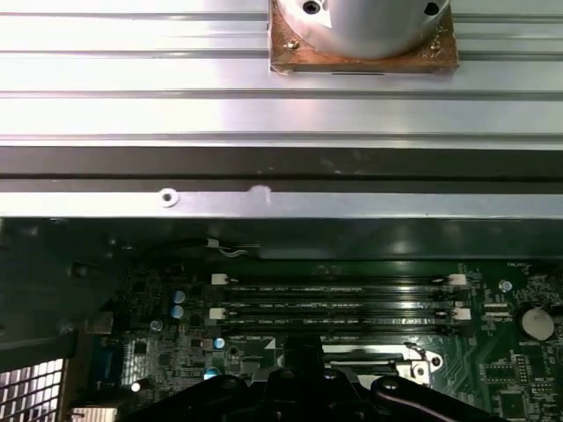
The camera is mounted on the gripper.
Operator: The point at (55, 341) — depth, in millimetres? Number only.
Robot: 174
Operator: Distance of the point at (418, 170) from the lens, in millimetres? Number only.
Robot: 88
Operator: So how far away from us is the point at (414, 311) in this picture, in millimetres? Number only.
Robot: 224
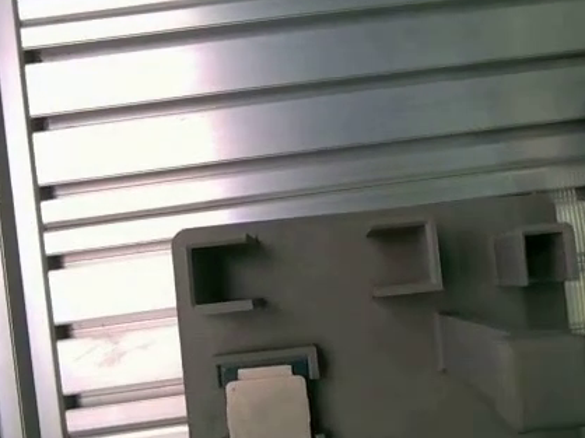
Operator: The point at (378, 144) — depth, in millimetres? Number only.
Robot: 321
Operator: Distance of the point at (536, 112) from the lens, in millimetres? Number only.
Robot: 317
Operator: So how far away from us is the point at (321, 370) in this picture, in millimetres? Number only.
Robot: 303
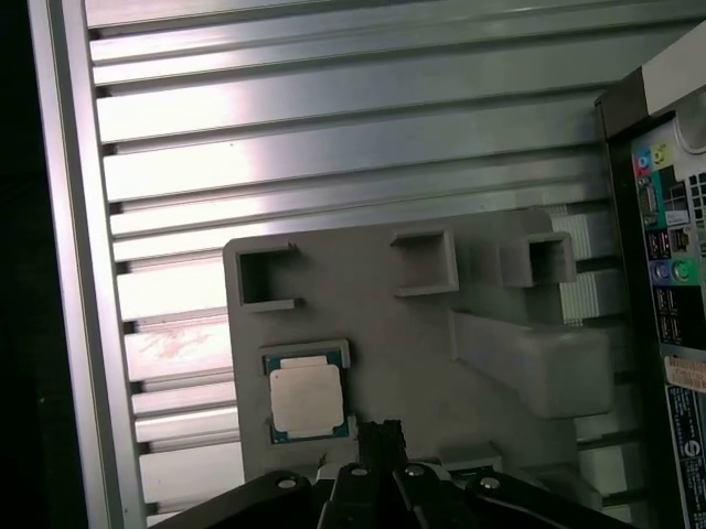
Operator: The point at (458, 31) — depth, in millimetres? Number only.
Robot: 298
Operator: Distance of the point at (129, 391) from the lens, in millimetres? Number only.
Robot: 286
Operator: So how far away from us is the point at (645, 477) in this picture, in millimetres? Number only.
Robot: 292
